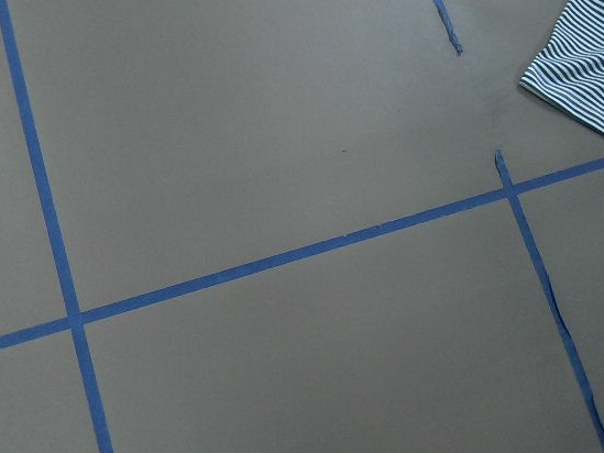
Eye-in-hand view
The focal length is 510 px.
From where the picture was taken, pixel column 86, row 63 is about 46.5 centimeters away.
As the crow flies, pixel column 341, row 192 to pixel column 78, row 197 is 22.8 centimeters.
Pixel column 241, row 232 lies at a distance from pixel column 201, row 327 of about 8.7 centimeters.
Pixel column 241, row 232 appears at a camera distance of 45.0 centimeters.
Along the camera's viewing axis, pixel column 338, row 449 is 42.2 centimeters out.
The direct distance between pixel column 86, row 63 and pixel column 338, row 449 works out to 40.2 centimeters.
The range from the camera to pixel column 78, row 197 is 44.1 centimeters.
